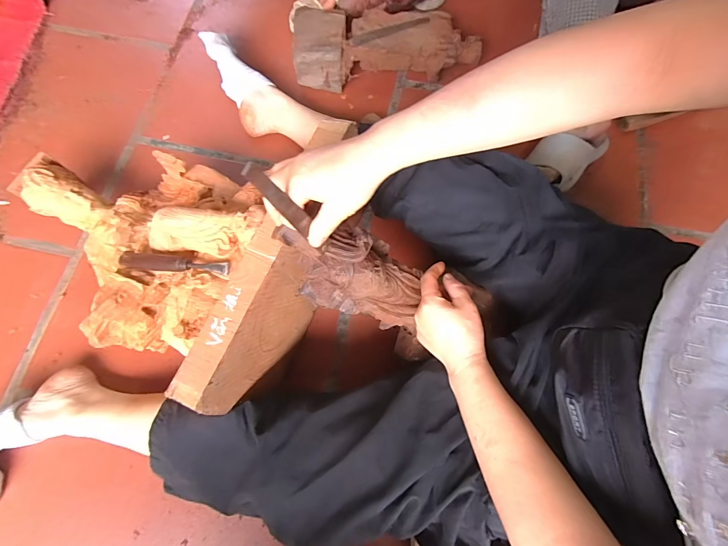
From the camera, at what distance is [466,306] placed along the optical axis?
1.331 ft

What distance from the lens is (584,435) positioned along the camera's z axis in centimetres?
30.9

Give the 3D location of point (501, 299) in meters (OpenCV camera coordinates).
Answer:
(0.191, 0.036, 0.491)

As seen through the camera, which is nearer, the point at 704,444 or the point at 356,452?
the point at 704,444

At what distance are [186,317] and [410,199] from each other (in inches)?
13.75

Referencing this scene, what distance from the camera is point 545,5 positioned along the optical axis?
0.743 metres

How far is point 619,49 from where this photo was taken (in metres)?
0.264

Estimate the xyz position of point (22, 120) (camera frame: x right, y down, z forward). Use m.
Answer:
(-0.711, -0.317, 0.738)

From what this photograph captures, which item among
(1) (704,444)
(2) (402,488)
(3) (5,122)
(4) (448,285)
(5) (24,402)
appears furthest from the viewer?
(3) (5,122)

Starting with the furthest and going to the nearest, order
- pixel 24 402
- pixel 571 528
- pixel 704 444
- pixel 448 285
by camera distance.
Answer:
1. pixel 24 402
2. pixel 448 285
3. pixel 571 528
4. pixel 704 444

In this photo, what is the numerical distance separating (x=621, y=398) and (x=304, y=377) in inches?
17.12

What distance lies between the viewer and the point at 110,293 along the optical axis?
0.488 m

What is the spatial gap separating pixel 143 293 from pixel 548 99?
0.521 meters

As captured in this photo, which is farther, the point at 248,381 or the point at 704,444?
the point at 248,381

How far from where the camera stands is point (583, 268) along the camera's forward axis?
41.0 cm

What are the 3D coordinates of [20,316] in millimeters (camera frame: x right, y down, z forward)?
(-603, 76, 621)

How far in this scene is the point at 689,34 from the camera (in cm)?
24.3

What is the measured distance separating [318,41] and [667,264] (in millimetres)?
673

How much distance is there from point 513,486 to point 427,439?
0.325 feet

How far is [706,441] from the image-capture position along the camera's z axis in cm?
18.8

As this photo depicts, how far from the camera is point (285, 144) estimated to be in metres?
0.727

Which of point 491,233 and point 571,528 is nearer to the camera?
point 571,528

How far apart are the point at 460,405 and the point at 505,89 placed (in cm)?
30.7
